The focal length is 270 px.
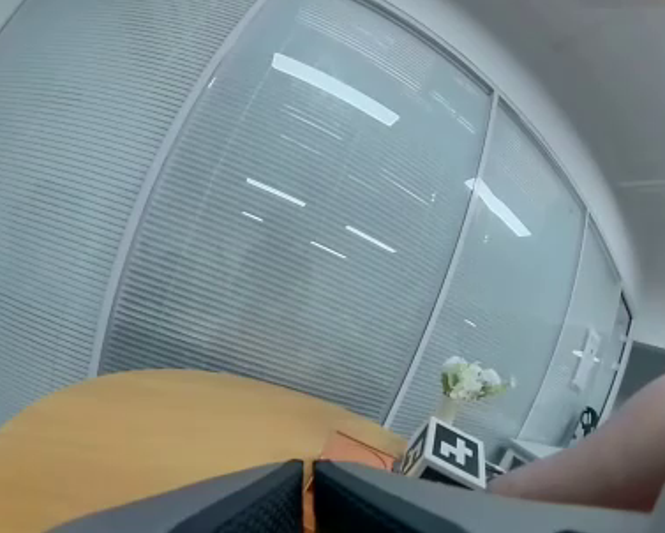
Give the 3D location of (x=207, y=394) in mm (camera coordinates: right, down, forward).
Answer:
(-287, 286, 516)

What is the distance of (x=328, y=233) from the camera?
35.48 inches

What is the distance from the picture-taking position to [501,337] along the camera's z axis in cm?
119.9

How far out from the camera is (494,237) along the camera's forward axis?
1.178 m

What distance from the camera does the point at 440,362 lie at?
1.052m

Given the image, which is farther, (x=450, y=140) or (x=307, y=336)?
(x=450, y=140)

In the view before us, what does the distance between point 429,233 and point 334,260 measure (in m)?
0.410

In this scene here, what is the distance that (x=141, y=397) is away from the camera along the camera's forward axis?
0.377 meters

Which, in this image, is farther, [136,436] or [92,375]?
[92,375]

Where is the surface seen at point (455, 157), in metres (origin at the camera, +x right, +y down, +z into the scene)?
(0.522, -0.474, 1.112)

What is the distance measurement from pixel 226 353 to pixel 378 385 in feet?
1.908

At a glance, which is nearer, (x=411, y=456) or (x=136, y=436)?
(x=411, y=456)

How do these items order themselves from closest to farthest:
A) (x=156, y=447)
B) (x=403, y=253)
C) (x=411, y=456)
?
(x=411, y=456)
(x=156, y=447)
(x=403, y=253)

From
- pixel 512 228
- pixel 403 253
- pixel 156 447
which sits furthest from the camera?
pixel 512 228

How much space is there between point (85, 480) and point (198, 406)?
0.973 feet

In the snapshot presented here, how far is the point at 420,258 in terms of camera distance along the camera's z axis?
1.025 meters

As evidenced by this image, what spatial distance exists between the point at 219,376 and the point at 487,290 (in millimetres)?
1163

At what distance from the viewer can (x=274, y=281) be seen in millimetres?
832

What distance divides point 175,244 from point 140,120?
1.382 ft

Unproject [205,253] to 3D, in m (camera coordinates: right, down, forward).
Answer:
(-0.381, -0.052, 0.762)

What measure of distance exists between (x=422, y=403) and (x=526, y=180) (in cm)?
125.8

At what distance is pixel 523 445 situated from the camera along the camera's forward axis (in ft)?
3.842

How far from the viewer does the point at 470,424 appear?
1.135 m
